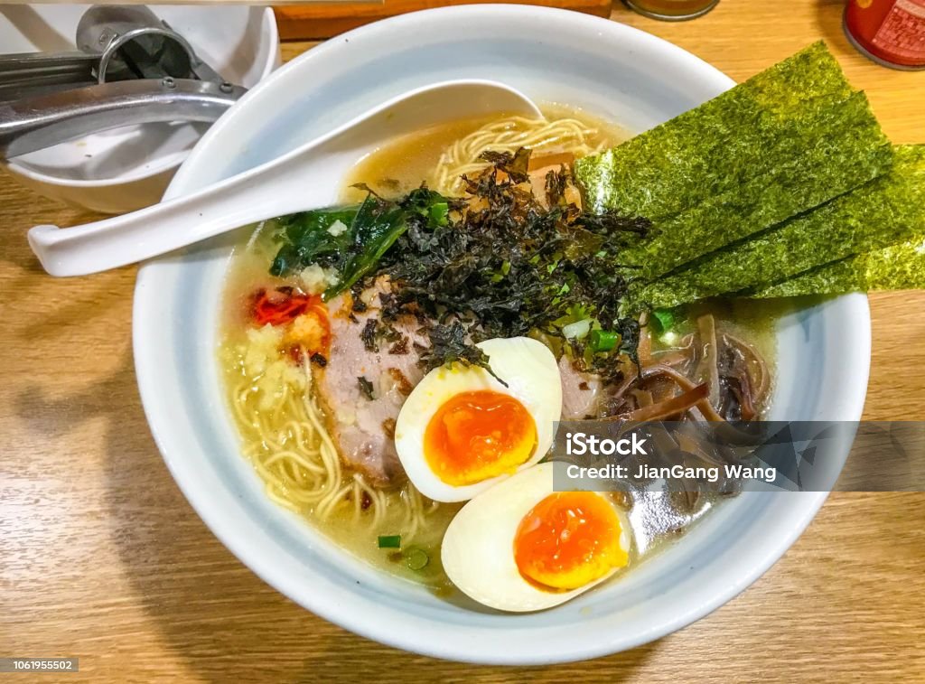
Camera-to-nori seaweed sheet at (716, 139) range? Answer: 25.5 centimeters.
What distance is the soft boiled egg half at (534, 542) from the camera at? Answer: 22.1 centimeters.
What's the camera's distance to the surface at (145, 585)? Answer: 24.8 centimeters.
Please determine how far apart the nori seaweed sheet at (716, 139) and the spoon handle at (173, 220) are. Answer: 16.0 centimeters.
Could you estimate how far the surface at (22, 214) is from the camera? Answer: 29.5 centimeters.
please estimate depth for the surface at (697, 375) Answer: 25.5 centimeters.
